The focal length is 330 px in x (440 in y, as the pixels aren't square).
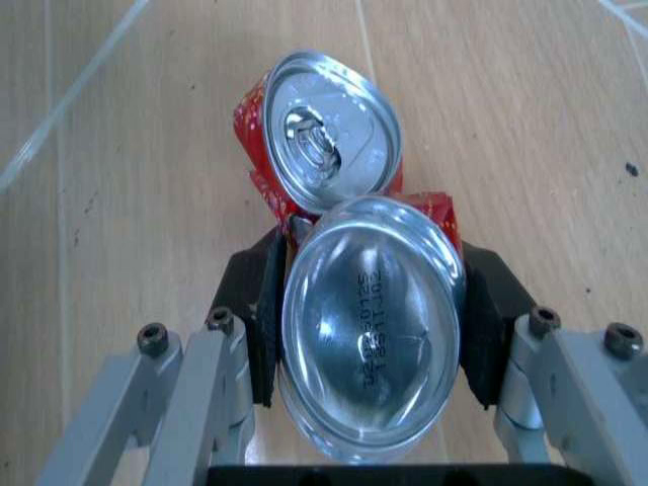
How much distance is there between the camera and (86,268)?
0.158 meters

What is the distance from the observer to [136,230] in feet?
0.527

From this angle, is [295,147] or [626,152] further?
[626,152]

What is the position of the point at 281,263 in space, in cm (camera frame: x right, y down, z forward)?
(-1.4, 0.5, 12.6)

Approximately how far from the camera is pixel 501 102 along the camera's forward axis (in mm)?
178

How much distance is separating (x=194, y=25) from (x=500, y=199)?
0.178 meters

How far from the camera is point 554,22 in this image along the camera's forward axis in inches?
7.47

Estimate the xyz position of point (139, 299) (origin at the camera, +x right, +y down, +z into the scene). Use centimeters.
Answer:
(-8.6, 1.9, 15.7)

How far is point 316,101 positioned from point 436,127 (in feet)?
0.248

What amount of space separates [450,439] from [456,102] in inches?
5.02

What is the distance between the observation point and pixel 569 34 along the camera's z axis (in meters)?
0.189

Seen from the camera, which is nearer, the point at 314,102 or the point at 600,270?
the point at 314,102

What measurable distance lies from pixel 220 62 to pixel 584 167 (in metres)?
0.202

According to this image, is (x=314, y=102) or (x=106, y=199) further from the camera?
(x=106, y=199)

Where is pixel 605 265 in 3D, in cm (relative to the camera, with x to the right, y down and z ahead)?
(14.8, 0.7, 16.8)

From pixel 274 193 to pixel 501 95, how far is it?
0.441ft

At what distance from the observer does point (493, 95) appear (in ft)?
0.586

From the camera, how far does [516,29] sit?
187 mm

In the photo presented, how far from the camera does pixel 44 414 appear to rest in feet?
0.490

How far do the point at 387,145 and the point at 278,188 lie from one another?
0.046 metres

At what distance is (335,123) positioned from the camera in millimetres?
132
